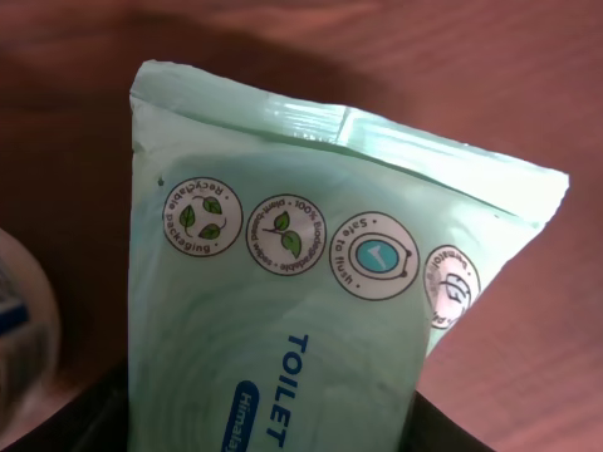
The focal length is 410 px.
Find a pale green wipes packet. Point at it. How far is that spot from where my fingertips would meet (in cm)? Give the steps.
Where the fingertips would meet: pixel (240, 370), depth ≈ 9.5 cm
Pale green wipes packet: pixel (331, 225), depth ≈ 6.8 cm
Forward = object depth - fingertip depth = 6.8 - 9.5 = -2.7 cm
Right of the fingertips ≈ 1.5 cm
Down from the fingertips ≈ -3.4 cm
Distance = sqrt(forward^2 + right^2 + down^2) = sqrt((-2.7)^2 + 1.5^2 + (-3.4)^2) = 4.6 cm
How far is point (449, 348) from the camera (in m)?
0.132
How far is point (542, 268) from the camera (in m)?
0.137
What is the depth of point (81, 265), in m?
0.115
